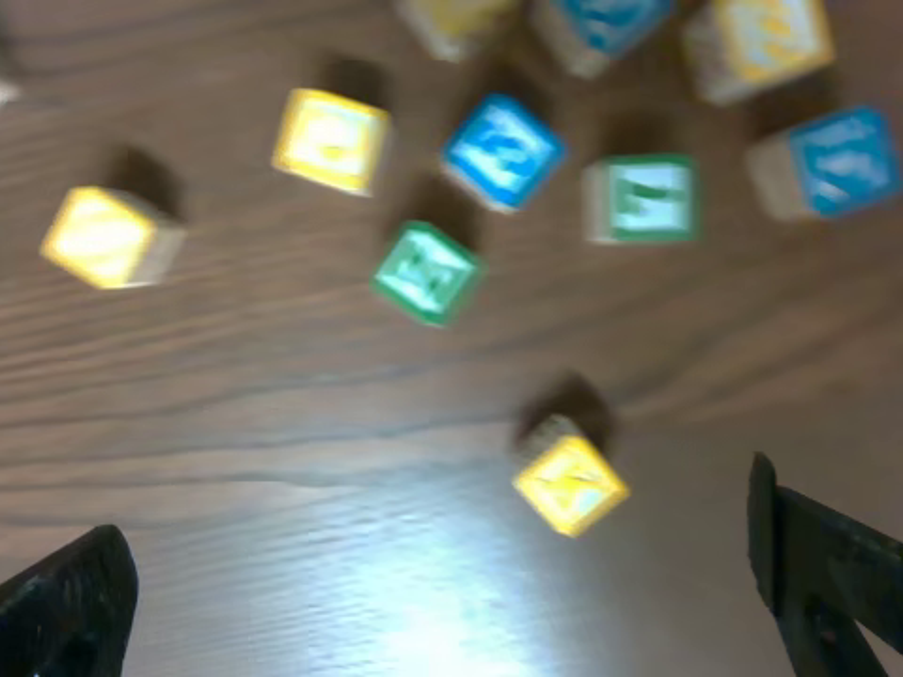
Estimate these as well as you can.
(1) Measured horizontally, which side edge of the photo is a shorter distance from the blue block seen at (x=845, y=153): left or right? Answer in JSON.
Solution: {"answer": "right"}
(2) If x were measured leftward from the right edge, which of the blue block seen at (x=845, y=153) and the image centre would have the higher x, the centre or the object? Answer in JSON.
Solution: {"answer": "the centre"}
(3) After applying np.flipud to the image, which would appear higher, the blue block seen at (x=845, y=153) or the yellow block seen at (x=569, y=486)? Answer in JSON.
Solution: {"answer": "the yellow block"}
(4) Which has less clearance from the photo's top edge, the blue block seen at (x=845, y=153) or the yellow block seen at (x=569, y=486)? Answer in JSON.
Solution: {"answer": "the blue block"}
